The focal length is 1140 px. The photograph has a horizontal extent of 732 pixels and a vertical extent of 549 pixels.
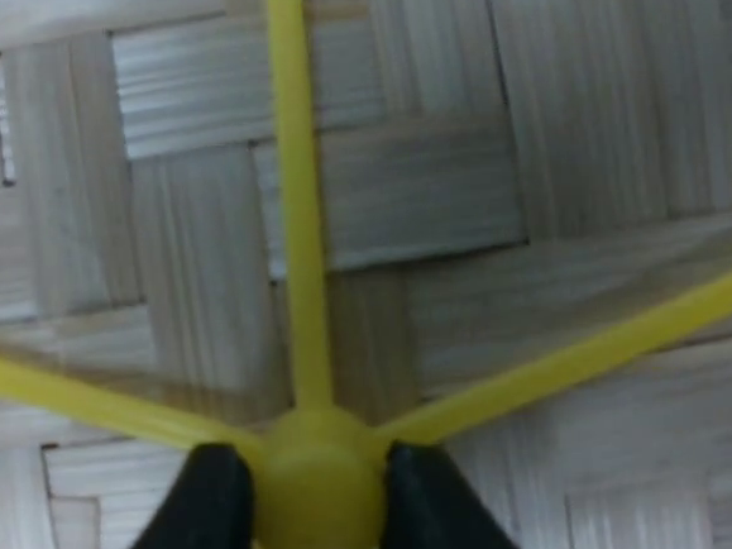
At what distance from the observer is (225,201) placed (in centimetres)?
12.3

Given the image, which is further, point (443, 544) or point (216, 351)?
point (216, 351)

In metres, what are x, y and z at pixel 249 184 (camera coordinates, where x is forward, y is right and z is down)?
(0.123, -0.013, -0.010)

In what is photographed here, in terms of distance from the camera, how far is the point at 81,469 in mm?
124

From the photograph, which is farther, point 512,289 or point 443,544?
point 512,289

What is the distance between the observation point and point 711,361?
0.13 meters

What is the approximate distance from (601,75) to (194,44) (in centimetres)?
4.4

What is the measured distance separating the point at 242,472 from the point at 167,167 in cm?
3.5

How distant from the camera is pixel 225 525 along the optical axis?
9.6 cm

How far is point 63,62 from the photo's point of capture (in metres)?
0.12

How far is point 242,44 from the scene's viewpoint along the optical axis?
0.399 ft

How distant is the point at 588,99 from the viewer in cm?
12.5

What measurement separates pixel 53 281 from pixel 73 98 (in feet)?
0.07

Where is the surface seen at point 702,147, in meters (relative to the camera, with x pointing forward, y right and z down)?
(0.127, 0.036, -0.014)

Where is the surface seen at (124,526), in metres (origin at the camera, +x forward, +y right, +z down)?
(0.125, -0.027, 0.028)

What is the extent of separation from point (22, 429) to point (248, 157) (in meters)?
0.04

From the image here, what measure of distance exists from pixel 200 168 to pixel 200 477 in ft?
0.11

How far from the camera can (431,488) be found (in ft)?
0.34

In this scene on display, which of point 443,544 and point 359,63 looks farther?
point 359,63

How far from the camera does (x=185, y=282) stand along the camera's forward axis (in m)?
0.12

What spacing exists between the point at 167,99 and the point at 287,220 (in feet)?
0.06
